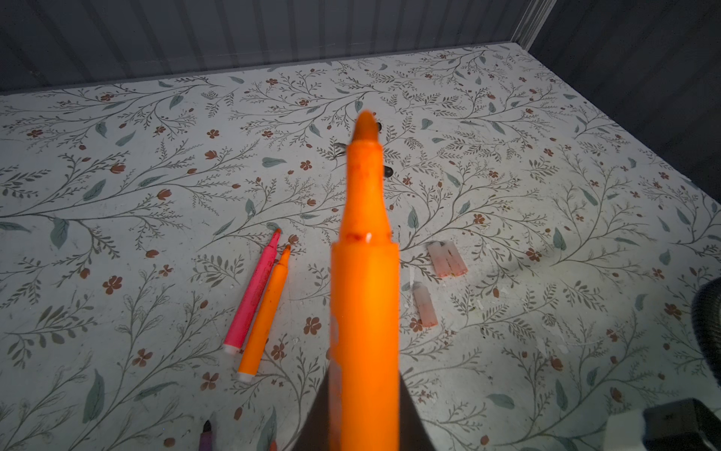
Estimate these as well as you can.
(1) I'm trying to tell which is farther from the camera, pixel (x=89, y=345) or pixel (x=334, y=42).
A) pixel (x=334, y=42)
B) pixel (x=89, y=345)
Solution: A
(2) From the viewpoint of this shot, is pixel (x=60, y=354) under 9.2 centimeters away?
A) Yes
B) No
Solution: B
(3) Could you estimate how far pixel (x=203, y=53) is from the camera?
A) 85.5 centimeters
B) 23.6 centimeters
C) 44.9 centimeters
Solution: C
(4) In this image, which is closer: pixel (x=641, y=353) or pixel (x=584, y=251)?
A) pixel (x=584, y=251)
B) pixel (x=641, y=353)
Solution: B
